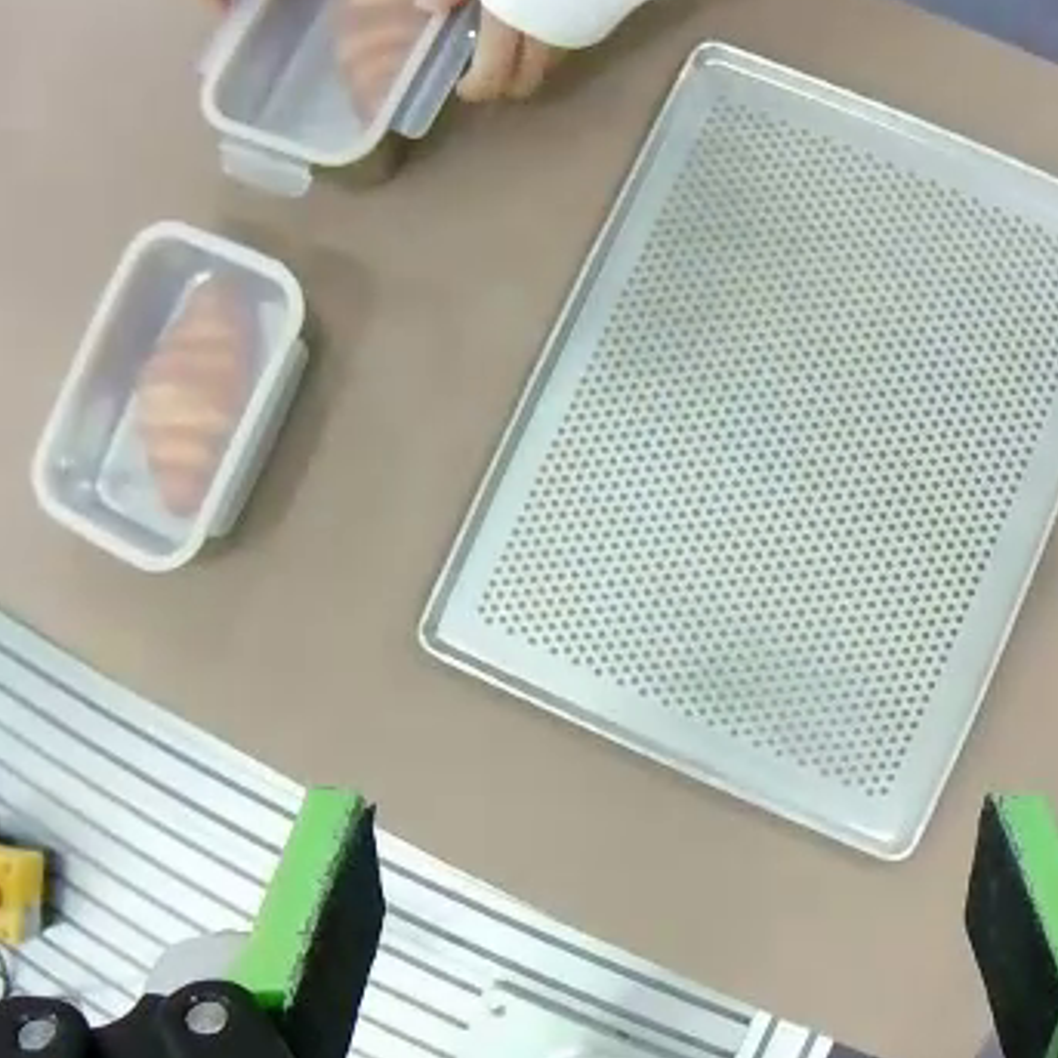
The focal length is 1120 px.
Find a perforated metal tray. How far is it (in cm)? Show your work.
Position in the image: (803, 448)
Opposite edges: (656, 761), (939, 131)
Span in pixels = √((939 − 656)² + (761 − 131)²) = 691 px
Real span ≈ 40.9 cm
Distance from the camera = focal length × real span / span in pixels = 1120 × 40.9 / 691 = 66.3 cm
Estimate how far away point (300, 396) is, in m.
0.659
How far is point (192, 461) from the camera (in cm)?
64.6
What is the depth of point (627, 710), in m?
0.624
